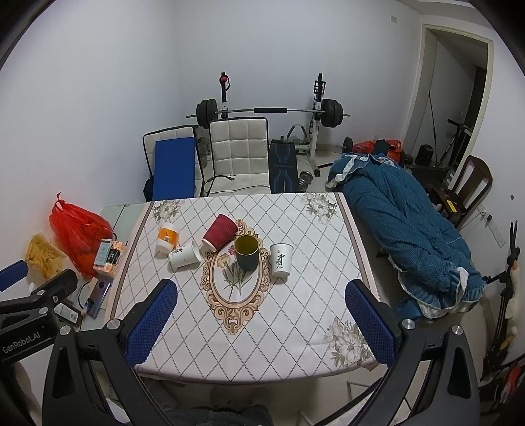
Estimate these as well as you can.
Question: Point to the red cup. Write "missing" for anything that's not in the picture.
Answer: (219, 232)

Question: orange-and-white cup visible? Write 1 for yes and 0 for no.
Answer: 1

Question: Where in the image can you see the blue quilt? Write "missing" for anything that's not in the picture.
Answer: (403, 229)

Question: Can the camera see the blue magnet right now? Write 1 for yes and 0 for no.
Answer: 0

Question: Test: the white printed cup at (281, 260) width greater than 0.1 meters? Write 1 for yes and 0 for no. Write "missing" for anything that's not in the picture.
Answer: 0

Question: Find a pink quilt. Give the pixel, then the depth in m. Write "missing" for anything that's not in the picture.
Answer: missing

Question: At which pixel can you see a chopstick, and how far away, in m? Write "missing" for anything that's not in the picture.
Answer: missing

